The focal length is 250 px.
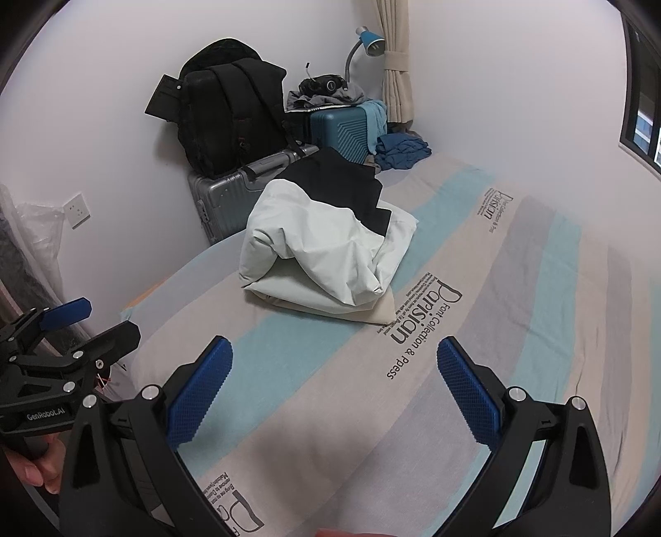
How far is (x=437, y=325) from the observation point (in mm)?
429

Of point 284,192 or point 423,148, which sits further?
point 423,148

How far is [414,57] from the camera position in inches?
30.82

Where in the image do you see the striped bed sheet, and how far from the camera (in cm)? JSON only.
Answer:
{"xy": [517, 314], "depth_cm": 43.8}

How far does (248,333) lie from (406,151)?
2.910 feet

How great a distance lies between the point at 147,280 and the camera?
79.7cm

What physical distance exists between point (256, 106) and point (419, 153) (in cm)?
65.5

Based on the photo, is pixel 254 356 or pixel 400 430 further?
pixel 254 356

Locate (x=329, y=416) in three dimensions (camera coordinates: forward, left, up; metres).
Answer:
(0.314, 0.009, -0.200)

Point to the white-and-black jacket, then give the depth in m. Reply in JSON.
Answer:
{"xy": [326, 252], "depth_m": 0.349}

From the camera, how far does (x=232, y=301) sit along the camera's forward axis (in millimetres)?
458

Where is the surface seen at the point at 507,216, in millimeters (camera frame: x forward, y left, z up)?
(688, -554, 173)

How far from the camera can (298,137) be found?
0.833m

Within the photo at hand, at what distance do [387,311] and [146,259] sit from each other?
85.4 centimetres

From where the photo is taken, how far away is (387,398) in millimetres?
334

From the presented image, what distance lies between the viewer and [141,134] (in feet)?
1.790

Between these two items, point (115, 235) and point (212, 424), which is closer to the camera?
point (212, 424)

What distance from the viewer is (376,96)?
3.112ft

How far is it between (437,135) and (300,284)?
96.7 cm
